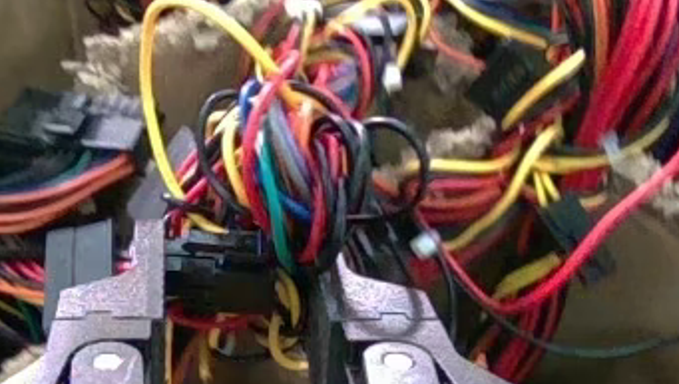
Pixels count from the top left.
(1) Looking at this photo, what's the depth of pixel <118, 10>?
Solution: 27.3 centimetres.
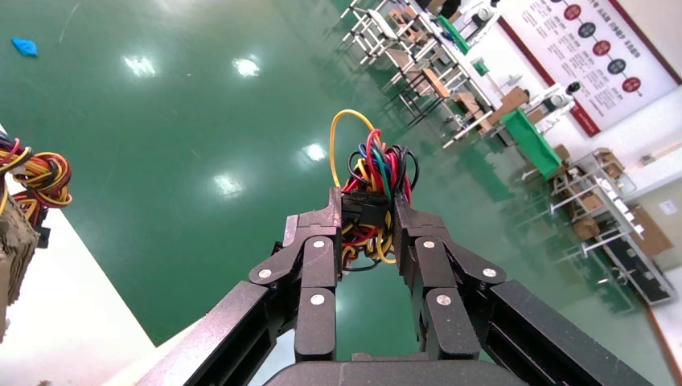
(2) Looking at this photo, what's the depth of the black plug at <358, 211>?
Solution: 14.6 centimetres.
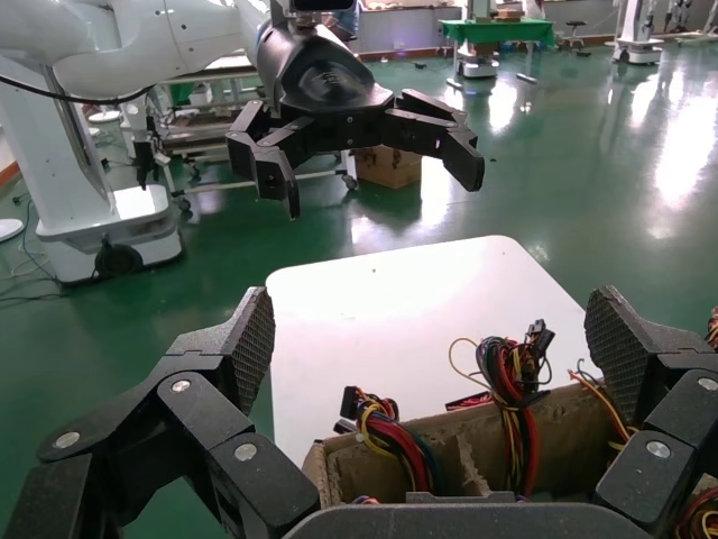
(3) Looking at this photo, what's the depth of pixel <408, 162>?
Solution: 256.4 centimetres.
